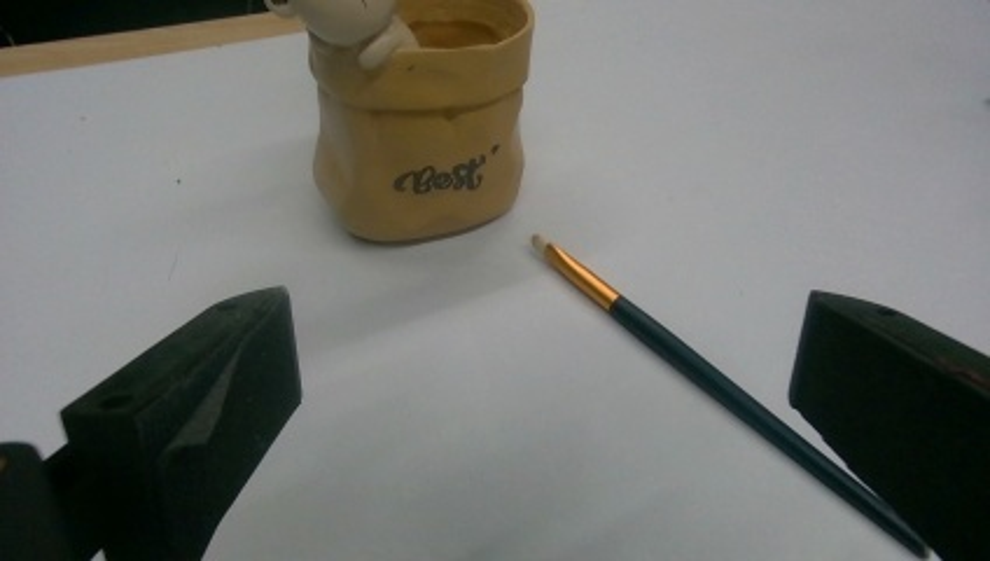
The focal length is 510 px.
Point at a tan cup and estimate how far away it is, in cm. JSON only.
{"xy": [416, 162], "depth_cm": 17.1}
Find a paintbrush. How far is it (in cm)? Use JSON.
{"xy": [654, 335], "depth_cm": 17.1}
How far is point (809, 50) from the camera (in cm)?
34.5
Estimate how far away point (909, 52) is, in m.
0.350
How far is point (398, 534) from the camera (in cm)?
12.9
